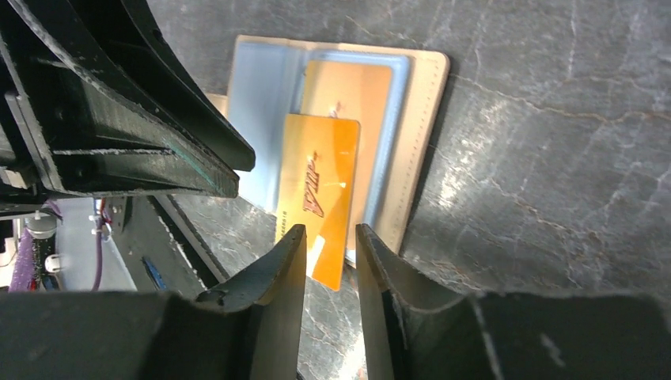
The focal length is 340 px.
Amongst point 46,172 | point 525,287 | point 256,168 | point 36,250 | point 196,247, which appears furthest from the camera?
point 36,250

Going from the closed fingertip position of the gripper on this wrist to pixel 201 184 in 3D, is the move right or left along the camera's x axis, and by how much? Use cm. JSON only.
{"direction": "left", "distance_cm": 6.4}

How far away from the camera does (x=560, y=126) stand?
0.370 ft

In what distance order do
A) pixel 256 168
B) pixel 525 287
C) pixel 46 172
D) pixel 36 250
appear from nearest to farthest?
pixel 525 287 < pixel 46 172 < pixel 256 168 < pixel 36 250

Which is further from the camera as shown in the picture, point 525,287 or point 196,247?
point 196,247

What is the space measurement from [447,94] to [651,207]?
0.246 ft

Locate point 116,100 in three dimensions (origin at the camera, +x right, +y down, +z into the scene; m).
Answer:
(-0.089, -0.037, 0.138)

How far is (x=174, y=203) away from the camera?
12.94 inches

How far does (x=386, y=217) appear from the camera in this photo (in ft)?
0.506

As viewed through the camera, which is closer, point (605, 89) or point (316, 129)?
point (605, 89)

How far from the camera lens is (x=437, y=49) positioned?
5.51 inches

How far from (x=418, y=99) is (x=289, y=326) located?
0.099 metres

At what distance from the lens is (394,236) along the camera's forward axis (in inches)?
6.11

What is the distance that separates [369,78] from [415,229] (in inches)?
2.74

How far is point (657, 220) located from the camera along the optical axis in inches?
3.87

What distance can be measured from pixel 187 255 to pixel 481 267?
0.866 feet

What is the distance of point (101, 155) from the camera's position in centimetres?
16.3

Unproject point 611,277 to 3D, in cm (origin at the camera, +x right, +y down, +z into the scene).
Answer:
(8.7, 2.7, 10.6)

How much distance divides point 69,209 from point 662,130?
81.1cm

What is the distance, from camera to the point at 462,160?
136 mm

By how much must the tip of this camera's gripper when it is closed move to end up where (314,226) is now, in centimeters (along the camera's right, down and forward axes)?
(-0.9, 0.2, 3.2)

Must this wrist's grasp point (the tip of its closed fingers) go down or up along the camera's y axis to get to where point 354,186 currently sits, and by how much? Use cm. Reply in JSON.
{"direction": "up", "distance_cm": 1.9}

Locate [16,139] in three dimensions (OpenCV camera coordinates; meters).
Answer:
(-0.137, -0.022, 0.146)

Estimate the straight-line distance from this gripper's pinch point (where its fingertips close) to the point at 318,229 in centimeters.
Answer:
3.1

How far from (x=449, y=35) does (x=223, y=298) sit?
0.127m

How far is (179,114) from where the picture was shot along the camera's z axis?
17.7 cm

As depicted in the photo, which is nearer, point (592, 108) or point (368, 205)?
point (592, 108)
